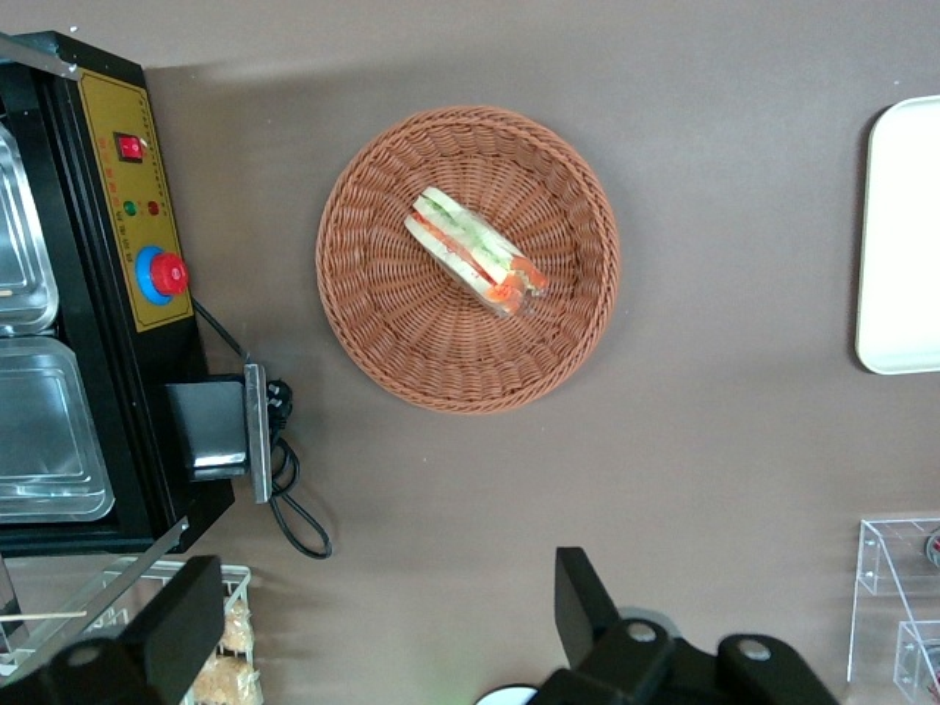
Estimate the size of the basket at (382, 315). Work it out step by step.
Real size: about 29.2 cm
Edges: (467, 107), (467, 413)
Size in the image = 413 - 107 = 306 px
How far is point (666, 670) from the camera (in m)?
0.096
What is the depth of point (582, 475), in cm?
65.3
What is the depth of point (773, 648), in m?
0.097
